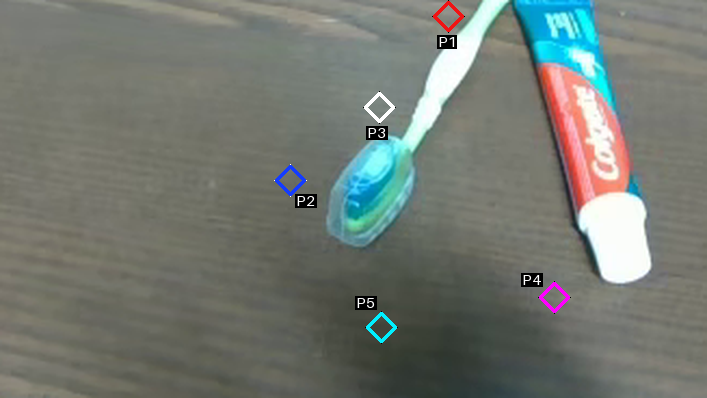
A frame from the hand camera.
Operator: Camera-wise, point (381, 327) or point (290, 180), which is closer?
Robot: Point (381, 327).
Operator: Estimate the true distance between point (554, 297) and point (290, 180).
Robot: Approx. 10.1 centimetres.
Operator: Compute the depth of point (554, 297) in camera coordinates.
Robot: Approx. 23.0 centimetres.
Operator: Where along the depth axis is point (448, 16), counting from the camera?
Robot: Approx. 31.2 centimetres.
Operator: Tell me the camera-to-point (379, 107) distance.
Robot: Approx. 28.0 centimetres.
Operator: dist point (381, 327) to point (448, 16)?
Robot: Approx. 15.5 centimetres.
